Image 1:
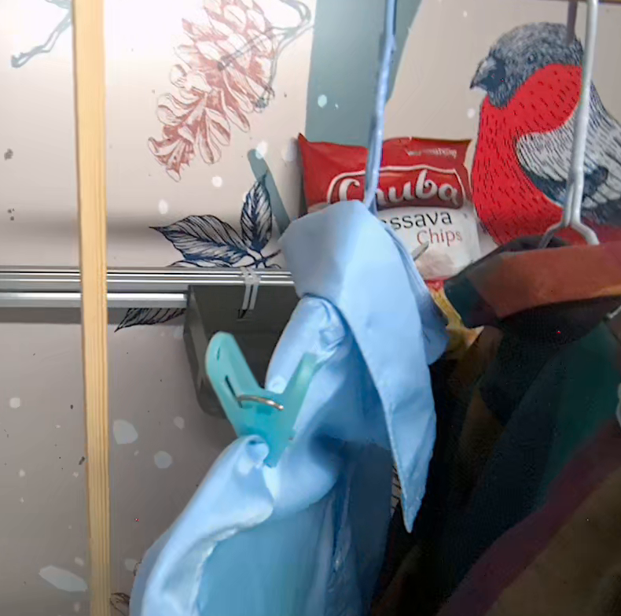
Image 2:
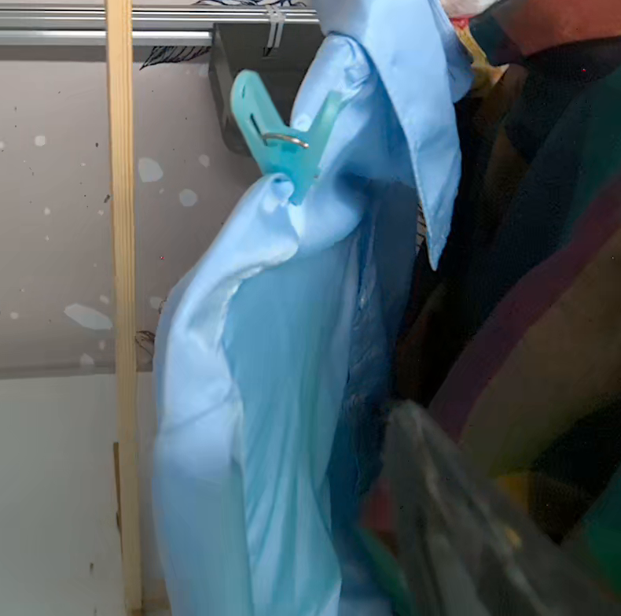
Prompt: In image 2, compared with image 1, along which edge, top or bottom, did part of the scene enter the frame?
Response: Bottom.

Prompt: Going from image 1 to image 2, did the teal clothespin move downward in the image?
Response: No.

